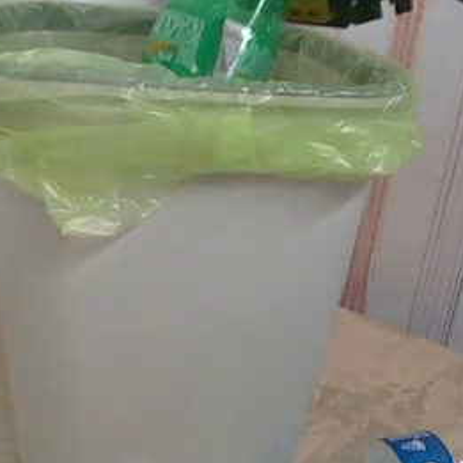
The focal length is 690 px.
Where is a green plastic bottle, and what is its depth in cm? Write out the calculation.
Location: (220, 16)
Opposite edges: (165, 4), (282, 28)
Apparent size = √((282 - 165)² + (28 - 4)²) = 119 px
True size ≈ 6.4 cm
Depth = focal length × true size / apparent size = 690 × 6.4 / 119 = 37.1 cm
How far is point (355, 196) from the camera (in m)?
0.375
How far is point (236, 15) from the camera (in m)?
0.358
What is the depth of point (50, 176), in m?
0.316
